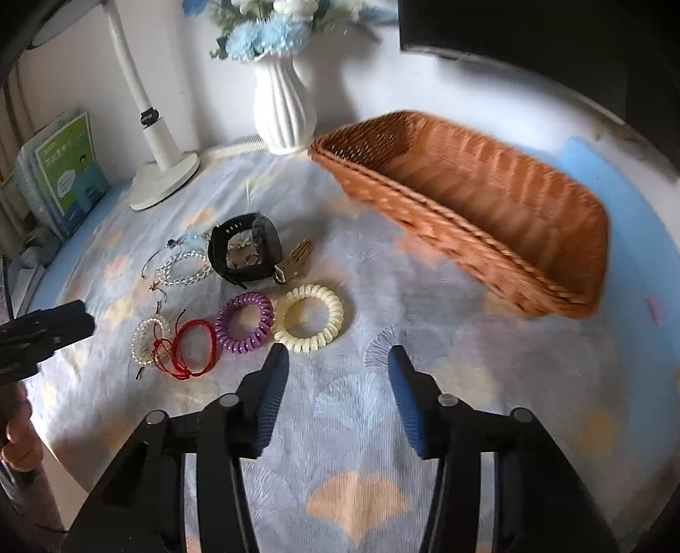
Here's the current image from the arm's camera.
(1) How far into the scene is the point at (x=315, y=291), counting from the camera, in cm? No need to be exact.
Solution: 20 cm
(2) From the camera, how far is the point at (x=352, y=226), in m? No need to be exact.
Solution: 0.25 m
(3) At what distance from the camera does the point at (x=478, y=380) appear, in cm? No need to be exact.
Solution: 15 cm
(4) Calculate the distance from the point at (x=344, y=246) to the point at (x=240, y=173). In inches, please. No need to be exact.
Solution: 9 in
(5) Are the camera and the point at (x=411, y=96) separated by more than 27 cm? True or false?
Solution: true
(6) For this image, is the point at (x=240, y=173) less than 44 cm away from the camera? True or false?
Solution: true
